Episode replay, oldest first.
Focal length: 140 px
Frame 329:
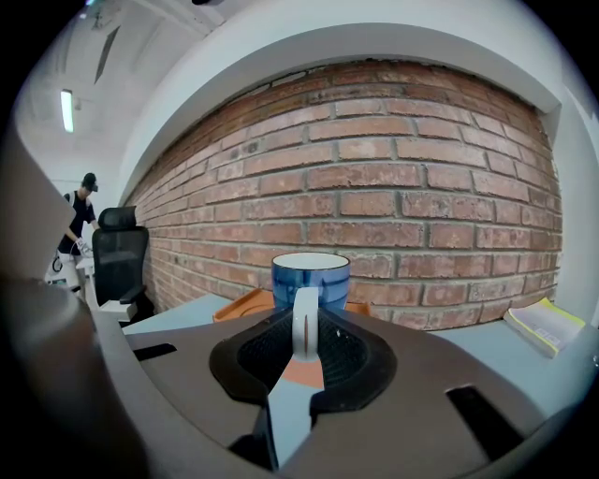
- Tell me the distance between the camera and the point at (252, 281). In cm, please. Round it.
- 35 centimetres
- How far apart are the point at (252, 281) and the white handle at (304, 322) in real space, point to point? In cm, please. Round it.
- 29 centimetres
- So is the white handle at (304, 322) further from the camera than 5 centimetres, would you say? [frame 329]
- Yes
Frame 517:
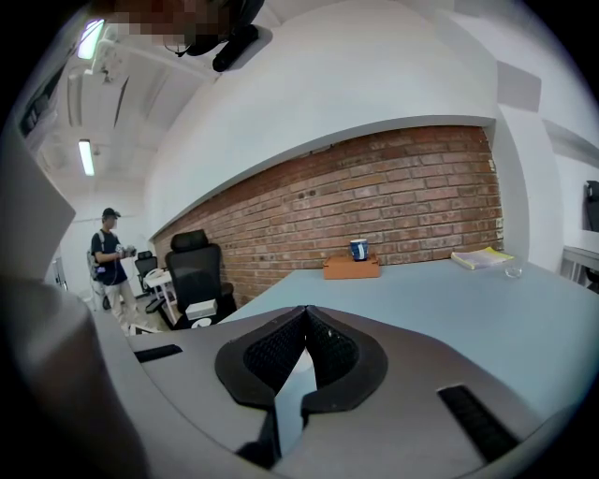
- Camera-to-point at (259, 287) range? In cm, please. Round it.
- 105 centimetres
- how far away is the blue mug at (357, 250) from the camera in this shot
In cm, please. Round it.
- 57 centimetres
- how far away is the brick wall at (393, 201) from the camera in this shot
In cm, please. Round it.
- 60 centimetres
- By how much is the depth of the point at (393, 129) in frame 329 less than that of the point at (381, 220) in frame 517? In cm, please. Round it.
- 42 centimetres
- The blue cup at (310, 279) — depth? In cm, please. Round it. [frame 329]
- 11 centimetres
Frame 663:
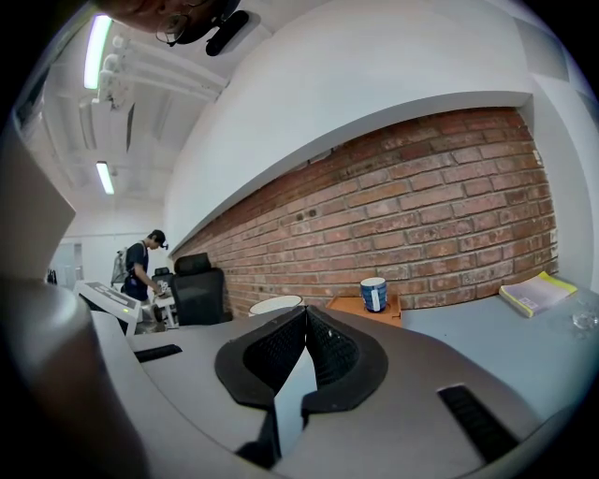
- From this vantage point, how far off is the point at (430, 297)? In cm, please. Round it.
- 37 centimetres
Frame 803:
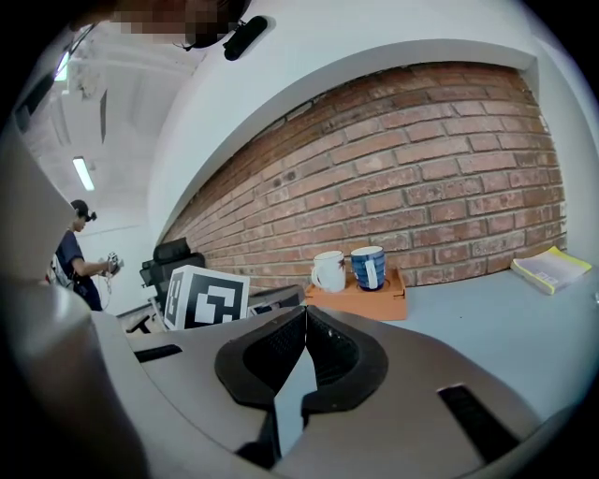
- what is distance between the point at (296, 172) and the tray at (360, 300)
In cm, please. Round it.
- 45 centimetres
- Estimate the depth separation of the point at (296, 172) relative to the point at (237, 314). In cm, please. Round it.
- 36 centimetres
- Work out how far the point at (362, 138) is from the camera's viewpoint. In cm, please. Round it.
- 35 centimetres
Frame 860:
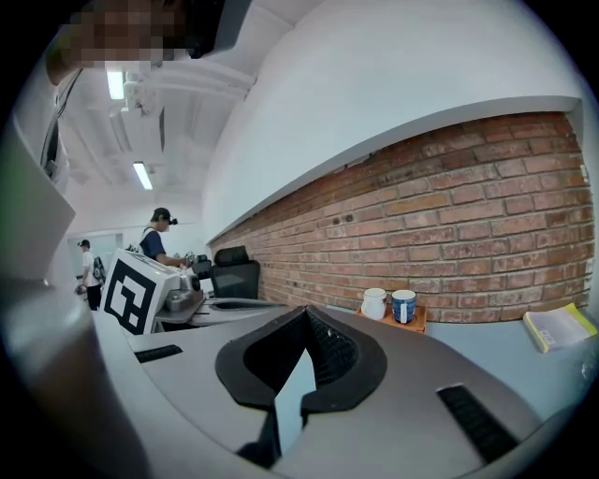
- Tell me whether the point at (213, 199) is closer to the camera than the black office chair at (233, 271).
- No
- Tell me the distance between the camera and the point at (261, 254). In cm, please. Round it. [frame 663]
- 81 centimetres
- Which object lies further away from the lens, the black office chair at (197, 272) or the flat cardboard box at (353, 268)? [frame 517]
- The black office chair
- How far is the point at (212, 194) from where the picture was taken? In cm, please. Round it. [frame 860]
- 220 centimetres
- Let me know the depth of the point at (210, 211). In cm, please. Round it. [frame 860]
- 252 centimetres
